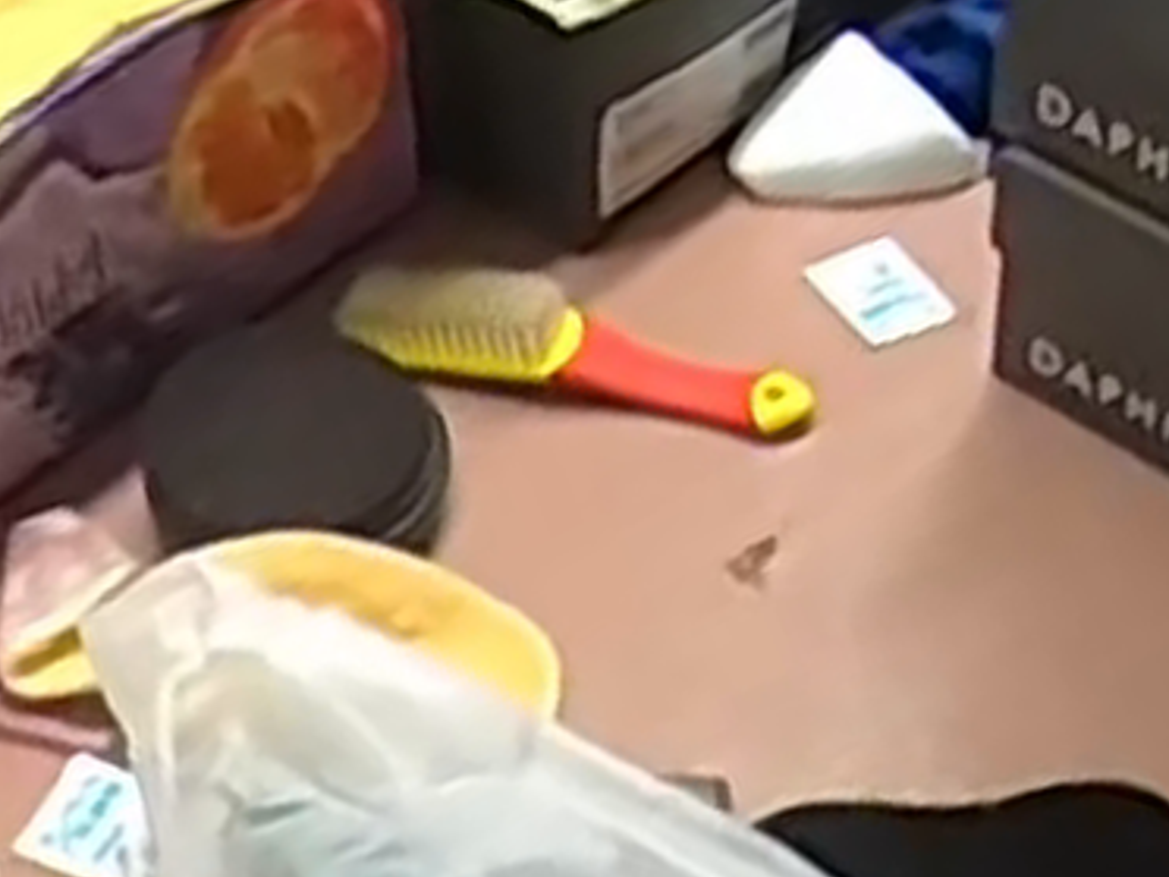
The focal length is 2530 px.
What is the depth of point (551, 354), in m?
0.815
